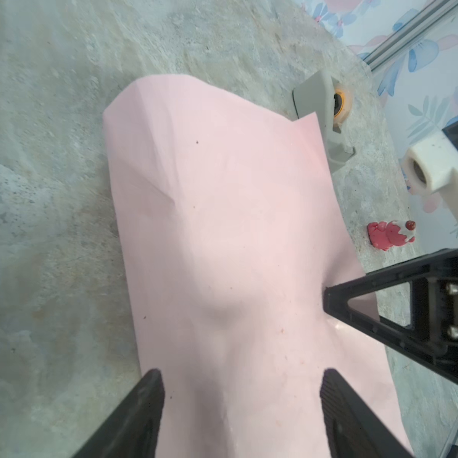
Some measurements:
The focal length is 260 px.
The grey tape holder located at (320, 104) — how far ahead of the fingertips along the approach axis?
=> Looks like 30.3 cm.
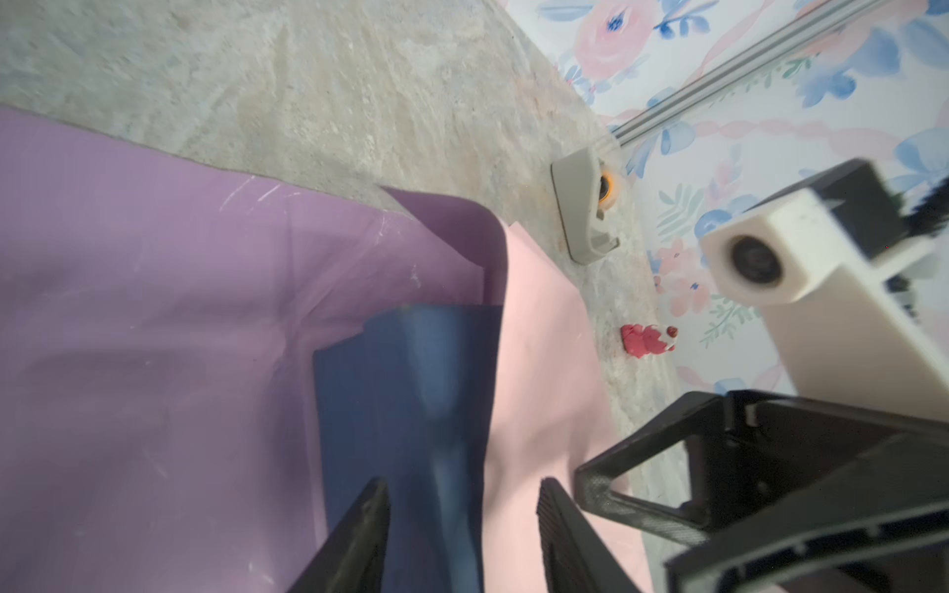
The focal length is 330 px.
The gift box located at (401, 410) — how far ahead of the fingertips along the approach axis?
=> Looks like 1.4 cm.
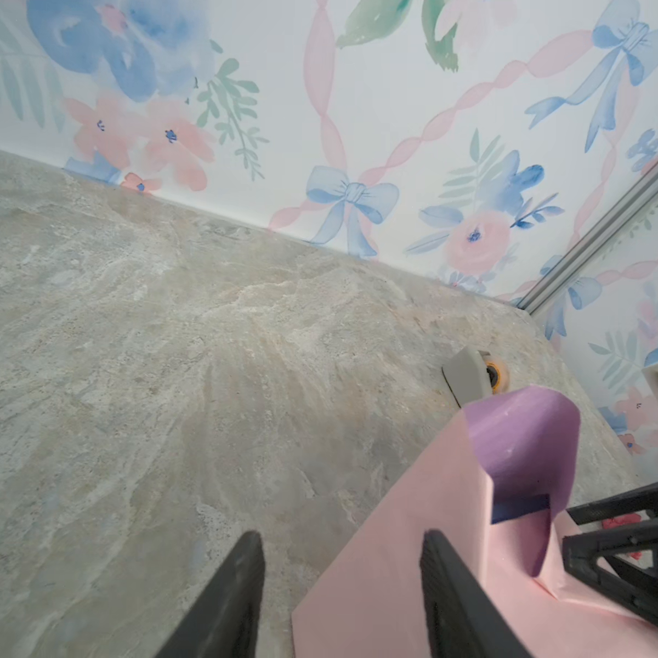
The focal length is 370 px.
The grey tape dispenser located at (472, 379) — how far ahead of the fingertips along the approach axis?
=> Looks like 31.3 cm.
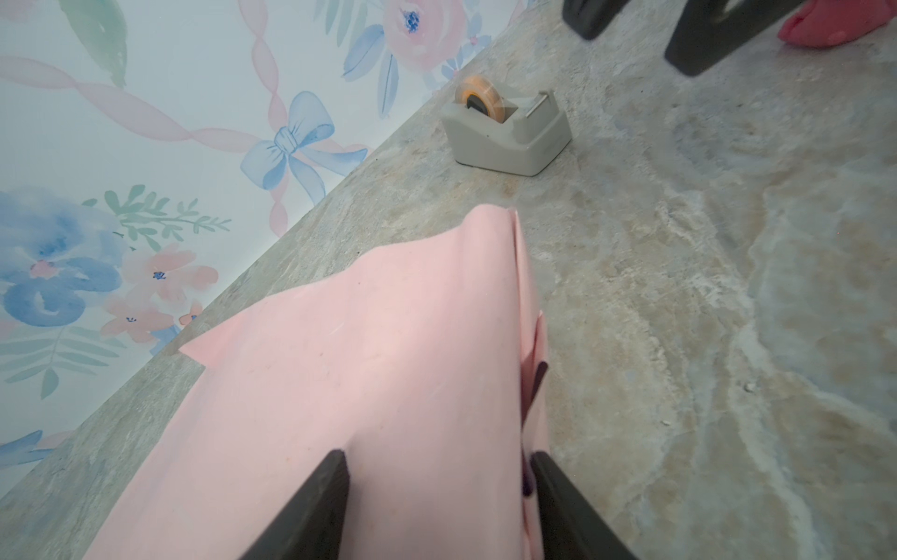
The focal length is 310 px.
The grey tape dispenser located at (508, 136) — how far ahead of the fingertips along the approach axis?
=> Looks like 21.7 cm.
